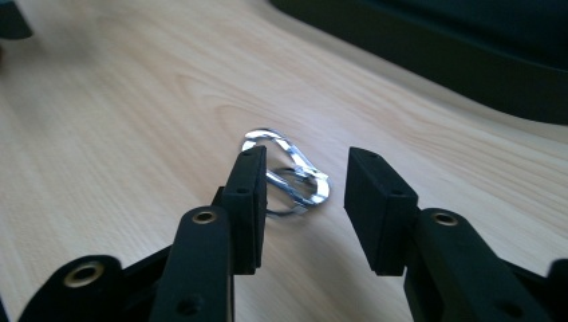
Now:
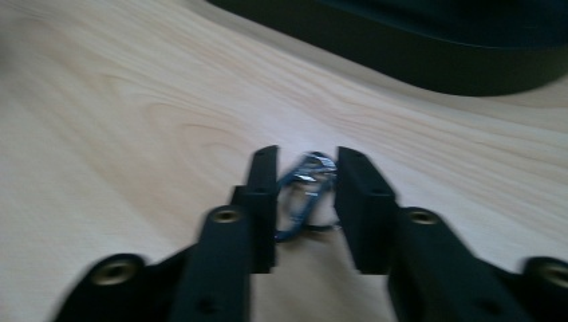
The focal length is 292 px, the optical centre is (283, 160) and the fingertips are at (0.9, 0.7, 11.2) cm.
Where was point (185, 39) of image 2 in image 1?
[256, 45]
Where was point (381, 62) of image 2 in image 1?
[460, 83]
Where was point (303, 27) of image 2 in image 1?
[378, 42]
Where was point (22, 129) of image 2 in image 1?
[102, 120]
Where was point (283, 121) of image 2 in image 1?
[354, 134]
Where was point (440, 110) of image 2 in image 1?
[523, 137]
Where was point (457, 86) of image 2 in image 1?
[544, 113]
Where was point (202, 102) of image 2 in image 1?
[273, 108]
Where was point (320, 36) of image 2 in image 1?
[396, 52]
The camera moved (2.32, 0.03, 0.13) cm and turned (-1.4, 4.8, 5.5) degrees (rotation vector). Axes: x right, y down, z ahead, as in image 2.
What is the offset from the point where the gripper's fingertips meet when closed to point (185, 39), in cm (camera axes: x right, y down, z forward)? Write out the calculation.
In image 1: (256, 45)
Lens distortion: small
With the camera's turn undone = (256, 45) rotated by (1.4, -4.8, -5.5) degrees = (219, 40)
Parallax in x = 219 - 185 = 34 px
Pixels from centre = 219 - 283 = -64 px
Depth = (focal length × move right - pixels from centre × move ahead) / parallax = (292 × 2.32 - (-64) × 0.13) / 34 = (677.44 - (-8.32)) / 34 = 685.76 / 34 = 20.2 cm
Right of the camera = (x - centre x) × depth / focal length = (185 - 283) × 20.2 / 292 = -6.8 cm
Down from the camera = (y - centre y) × depth / focal length = (39 - 160) × 20.2 / 292 = -8.4 cm
Offset = (right, down, depth) - fingertips = (-6.8, -8.4, 20.2) - (0.9, 0.7, 11.2) = (-7.7, -9.1, 9.0) cm
Would the fingertips close on that exact spot? no
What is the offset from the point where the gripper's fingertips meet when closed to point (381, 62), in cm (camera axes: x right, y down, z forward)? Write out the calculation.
In image 1: (460, 83)
Lens distortion: small
With the camera's turn undone = (460, 83) rotated by (1.4, -4.8, -5.5) degrees = (421, 64)
Parallax in x = 421 - 381 = 40 px
Pixels from centre = 421 - 283 = 138 px
Depth = (focal length × move right - pixels from centre × move ahead) / parallax = (292 × 2.32 - 138 × 0.13) / 40 = (677.44 - 17.94) / 40 = 659.5 / 40 = 16.5 cm
Right of the camera = (x - centre x) × depth / focal length = (381 - 283) × 16.5 / 292 = 5.5 cm
Down from the camera = (y - centre y) × depth / focal length = (62 - 160) × 16.5 / 292 = -5.5 cm
Offset = (right, down, depth) - fingertips = (5.5, -5.5, 16.5) - (0.9, 0.7, 11.2) = (4.6, -6.2, 5.3) cm
Would the fingertips close on that exact spot? no
